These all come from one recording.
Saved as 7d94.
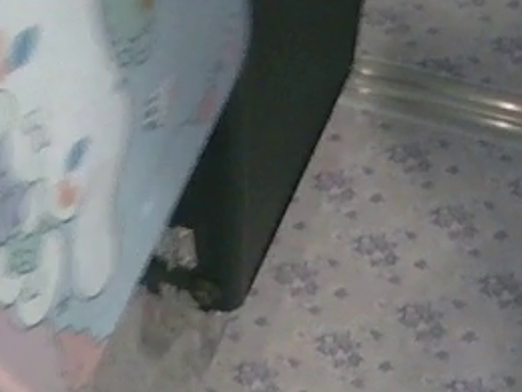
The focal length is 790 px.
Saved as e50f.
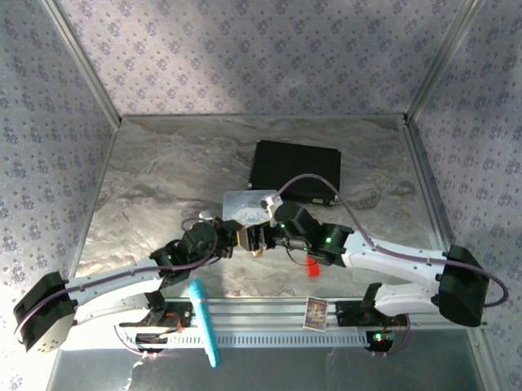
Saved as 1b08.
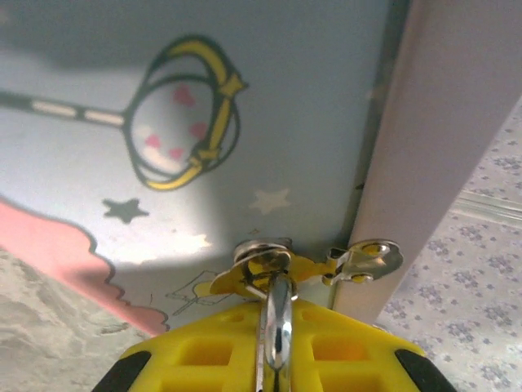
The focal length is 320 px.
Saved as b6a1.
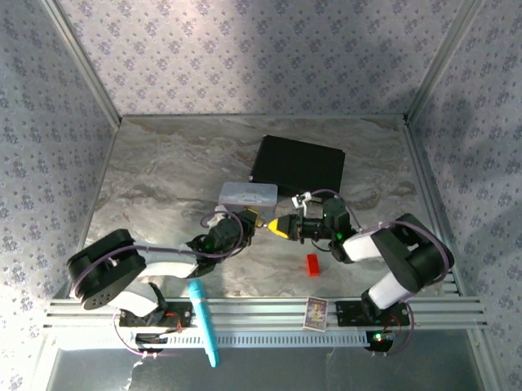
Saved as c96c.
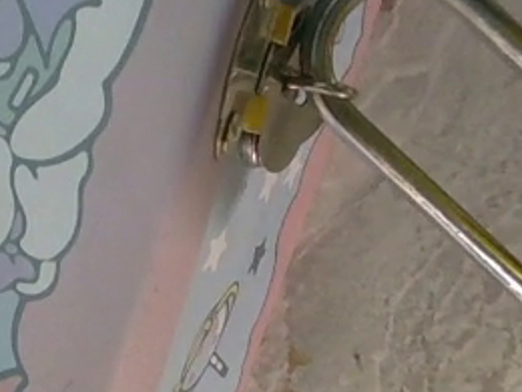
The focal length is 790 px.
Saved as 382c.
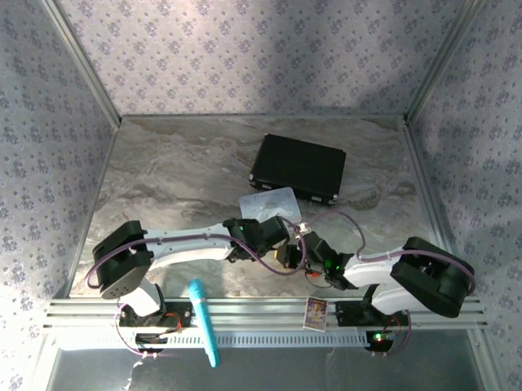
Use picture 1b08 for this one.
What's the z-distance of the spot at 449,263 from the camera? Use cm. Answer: 72.1
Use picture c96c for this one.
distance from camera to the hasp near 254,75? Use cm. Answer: 9.5
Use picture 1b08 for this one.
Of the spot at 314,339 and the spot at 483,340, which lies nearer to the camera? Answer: spot at 314,339
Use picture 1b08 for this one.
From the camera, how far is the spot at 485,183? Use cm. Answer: 72.4
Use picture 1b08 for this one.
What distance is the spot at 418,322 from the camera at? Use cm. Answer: 66.8
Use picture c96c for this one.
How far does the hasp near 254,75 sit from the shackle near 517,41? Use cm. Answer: 3.3
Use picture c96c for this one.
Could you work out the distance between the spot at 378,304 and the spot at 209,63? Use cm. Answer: 7.4
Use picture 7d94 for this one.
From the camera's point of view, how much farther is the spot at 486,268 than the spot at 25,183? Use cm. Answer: 69.4
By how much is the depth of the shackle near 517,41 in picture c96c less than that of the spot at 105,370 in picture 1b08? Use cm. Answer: 7.6
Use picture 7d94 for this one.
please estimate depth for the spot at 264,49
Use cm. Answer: 29.0
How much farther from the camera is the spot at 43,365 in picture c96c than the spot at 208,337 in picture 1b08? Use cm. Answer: 2.0
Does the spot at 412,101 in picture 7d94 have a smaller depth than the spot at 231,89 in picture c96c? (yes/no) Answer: No.
